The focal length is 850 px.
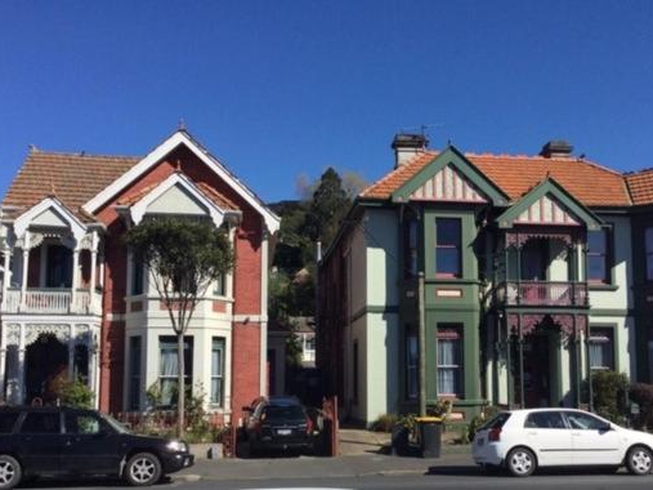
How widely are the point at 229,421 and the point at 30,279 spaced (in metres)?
7.86

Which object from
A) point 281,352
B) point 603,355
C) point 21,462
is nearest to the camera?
point 21,462

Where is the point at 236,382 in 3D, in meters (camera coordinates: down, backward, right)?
(4.40, -27.42, -2.89)

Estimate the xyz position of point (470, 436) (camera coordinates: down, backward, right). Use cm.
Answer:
(529, -2342, 399)

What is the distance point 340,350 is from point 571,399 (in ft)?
35.2

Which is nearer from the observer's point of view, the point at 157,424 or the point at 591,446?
the point at 591,446

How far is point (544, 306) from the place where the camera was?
27494 mm

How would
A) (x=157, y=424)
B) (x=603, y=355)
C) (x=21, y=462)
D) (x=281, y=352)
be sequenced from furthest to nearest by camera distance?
(x=281, y=352) → (x=603, y=355) → (x=157, y=424) → (x=21, y=462)

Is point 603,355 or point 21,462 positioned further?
point 603,355

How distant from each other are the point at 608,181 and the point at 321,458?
16.1 metres

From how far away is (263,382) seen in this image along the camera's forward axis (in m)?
28.0

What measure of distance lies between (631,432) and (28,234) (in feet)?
60.2

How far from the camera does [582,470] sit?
18.6 metres

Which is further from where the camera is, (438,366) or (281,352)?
(281,352)

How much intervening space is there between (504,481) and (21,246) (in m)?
16.9

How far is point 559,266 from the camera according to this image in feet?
94.9

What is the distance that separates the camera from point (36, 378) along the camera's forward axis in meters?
28.3

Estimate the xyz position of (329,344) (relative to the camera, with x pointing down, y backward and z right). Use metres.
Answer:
(4.76, -40.62, 0.13)

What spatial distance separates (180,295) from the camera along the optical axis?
73.3ft

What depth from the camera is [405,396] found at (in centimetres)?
2771

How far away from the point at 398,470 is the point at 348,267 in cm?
1465

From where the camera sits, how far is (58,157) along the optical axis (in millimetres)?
30585

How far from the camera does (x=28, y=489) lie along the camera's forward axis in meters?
16.2
